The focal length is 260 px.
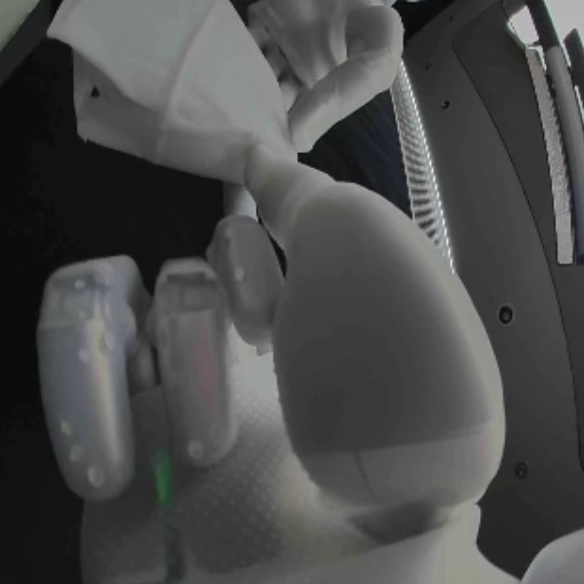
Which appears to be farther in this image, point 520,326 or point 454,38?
point 454,38

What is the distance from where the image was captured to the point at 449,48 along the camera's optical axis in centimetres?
155.6

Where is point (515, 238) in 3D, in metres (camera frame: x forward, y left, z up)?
(1.082, -1.257, 0.186)

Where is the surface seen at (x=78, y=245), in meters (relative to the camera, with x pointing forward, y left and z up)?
(0.395, 0.423, 0.053)

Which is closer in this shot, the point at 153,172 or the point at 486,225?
the point at 153,172

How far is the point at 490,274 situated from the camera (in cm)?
118.6

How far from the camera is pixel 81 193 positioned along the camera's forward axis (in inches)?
15.91

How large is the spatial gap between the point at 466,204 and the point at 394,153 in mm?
609

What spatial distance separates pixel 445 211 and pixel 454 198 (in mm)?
99

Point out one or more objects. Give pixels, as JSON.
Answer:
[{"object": "mask", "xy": [166, 64]}]

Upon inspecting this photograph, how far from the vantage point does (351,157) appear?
1207 millimetres

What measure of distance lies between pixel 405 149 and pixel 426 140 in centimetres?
19.3

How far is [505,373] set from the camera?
102.3cm

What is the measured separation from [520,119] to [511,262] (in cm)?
79.4

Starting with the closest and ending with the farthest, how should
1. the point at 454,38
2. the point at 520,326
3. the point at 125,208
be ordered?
the point at 125,208 < the point at 520,326 < the point at 454,38

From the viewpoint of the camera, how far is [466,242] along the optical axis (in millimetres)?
1344

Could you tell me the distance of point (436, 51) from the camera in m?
1.68

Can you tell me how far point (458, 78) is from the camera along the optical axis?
1.47 metres
